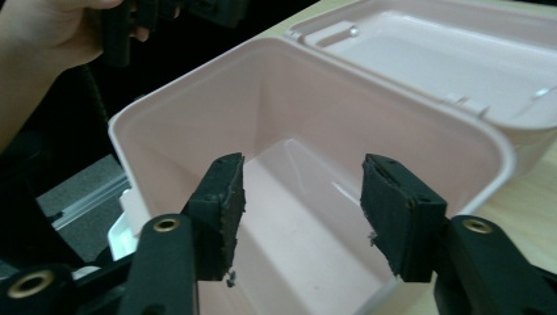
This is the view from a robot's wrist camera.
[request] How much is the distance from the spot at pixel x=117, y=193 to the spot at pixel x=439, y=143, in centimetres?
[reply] Between the spot at pixel x=117, y=193 and the spot at pixel x=439, y=143, the distance is 137.8 centimetres.
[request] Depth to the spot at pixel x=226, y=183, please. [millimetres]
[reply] In camera coordinates, the spot at pixel x=226, y=183 has a depth of 83 millimetres.
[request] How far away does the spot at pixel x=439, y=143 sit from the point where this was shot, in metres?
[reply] The camera sees the spot at pixel x=439, y=143 at a depth of 0.156 metres.
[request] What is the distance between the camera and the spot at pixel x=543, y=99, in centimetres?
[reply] Along the camera's viewing axis, the spot at pixel x=543, y=99 is 17.3 centimetres out.
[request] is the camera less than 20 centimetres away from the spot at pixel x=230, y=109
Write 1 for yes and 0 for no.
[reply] 0
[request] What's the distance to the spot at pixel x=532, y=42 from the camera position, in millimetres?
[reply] The camera sees the spot at pixel x=532, y=42 at a depth of 228 millimetres.
